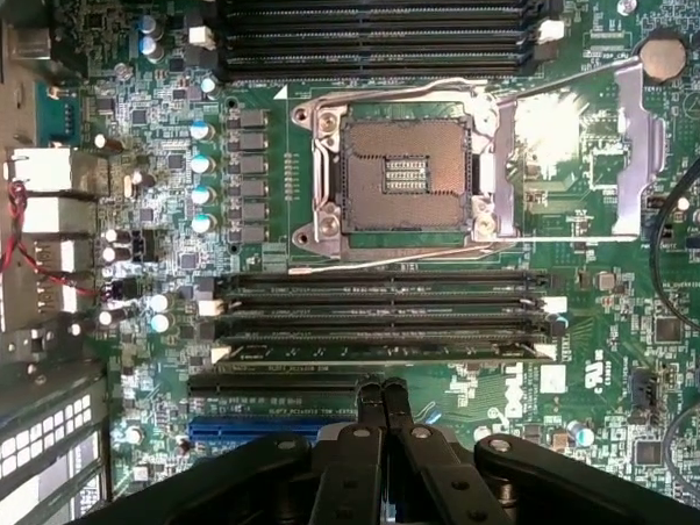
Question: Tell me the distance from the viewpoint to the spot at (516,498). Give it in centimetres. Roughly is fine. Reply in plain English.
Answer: The camera is 10 centimeters from the spot at (516,498).

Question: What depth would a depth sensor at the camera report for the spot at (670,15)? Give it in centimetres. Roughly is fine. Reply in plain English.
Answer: Estimated at 20 centimeters.

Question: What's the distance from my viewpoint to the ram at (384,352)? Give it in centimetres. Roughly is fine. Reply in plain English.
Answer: It's about 20 centimeters away.

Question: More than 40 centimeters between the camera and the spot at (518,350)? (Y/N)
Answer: N

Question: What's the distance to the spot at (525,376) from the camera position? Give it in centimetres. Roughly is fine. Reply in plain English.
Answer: That's 21 centimeters.

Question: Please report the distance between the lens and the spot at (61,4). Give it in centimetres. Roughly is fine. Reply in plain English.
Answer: 21 centimeters or so.

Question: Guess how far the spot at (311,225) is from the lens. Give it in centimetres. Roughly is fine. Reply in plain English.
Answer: The spot at (311,225) sits about 21 centimeters away.

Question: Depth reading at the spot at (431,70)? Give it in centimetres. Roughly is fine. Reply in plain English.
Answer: Roughly 20 centimeters.

